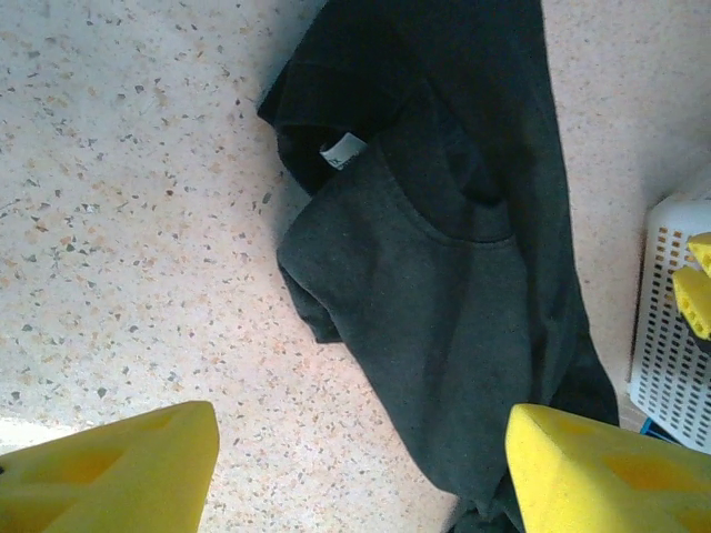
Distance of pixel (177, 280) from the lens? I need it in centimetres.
18.0

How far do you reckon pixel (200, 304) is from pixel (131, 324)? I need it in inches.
1.1

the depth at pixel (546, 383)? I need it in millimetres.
301

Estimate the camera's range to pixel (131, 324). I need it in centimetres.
17.4

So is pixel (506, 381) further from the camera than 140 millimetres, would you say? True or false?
True

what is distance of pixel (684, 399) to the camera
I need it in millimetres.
456

